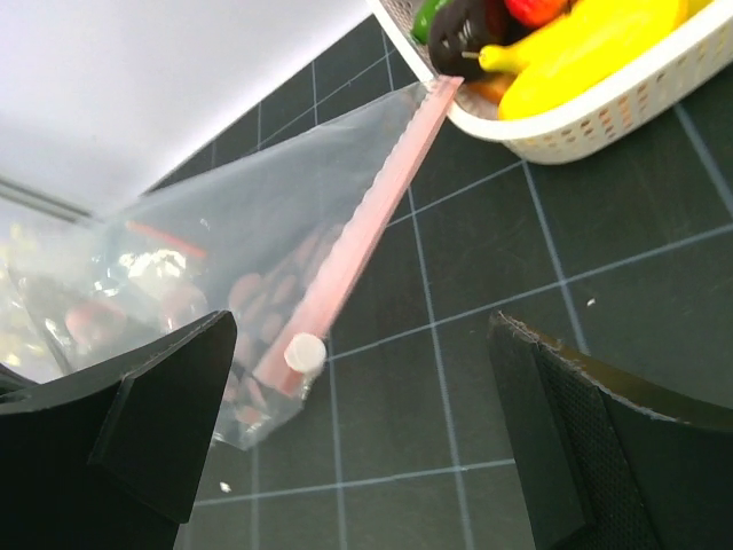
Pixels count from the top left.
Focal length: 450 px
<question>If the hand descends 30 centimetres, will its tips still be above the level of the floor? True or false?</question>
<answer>false</answer>
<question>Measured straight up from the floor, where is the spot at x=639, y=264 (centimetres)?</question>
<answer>Its height is 0.0 centimetres.</answer>
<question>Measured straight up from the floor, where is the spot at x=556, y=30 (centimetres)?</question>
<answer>Its height is 6.9 centimetres.</answer>
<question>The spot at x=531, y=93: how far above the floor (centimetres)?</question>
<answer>It's 7.4 centimetres up.</answer>
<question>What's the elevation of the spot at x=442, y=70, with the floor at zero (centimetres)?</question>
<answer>Its height is 7.3 centimetres.</answer>
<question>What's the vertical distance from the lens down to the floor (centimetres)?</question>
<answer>The camera is at 31.3 centimetres.</answer>
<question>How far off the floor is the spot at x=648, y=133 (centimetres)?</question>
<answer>Its height is 0.0 centimetres.</answer>
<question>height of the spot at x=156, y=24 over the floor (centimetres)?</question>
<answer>It's 15.1 centimetres up.</answer>
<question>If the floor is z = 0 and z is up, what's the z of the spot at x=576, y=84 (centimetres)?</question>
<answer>Its height is 7.2 centimetres.</answer>
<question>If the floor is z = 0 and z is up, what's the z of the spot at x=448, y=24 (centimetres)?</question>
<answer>It's 8.9 centimetres up.</answer>
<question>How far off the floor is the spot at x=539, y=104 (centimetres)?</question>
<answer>It's 7.1 centimetres up.</answer>
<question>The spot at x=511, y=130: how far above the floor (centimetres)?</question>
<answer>Its height is 8.7 centimetres.</answer>
